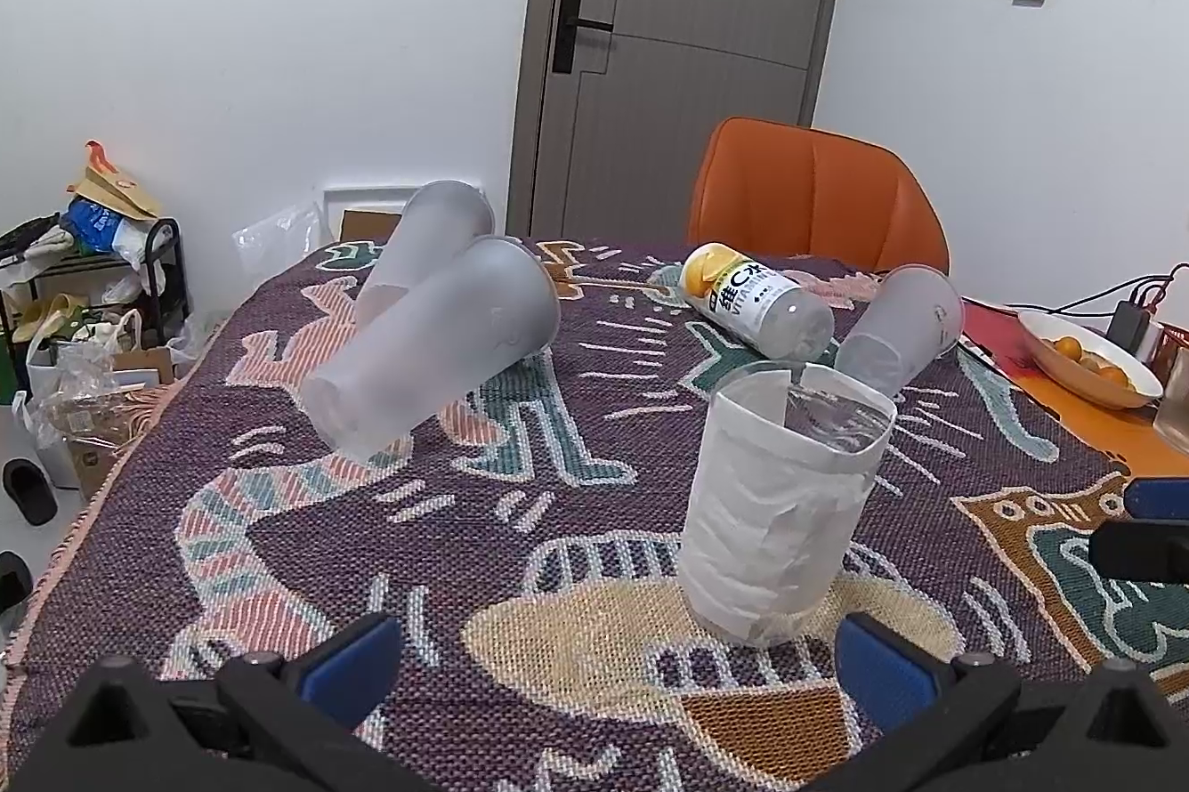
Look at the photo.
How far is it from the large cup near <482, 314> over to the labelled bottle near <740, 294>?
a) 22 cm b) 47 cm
a

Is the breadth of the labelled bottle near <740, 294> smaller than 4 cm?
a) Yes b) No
b

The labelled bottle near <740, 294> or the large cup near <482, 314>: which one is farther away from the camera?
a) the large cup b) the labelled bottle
b

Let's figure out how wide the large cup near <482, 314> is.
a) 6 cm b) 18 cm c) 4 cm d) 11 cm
a

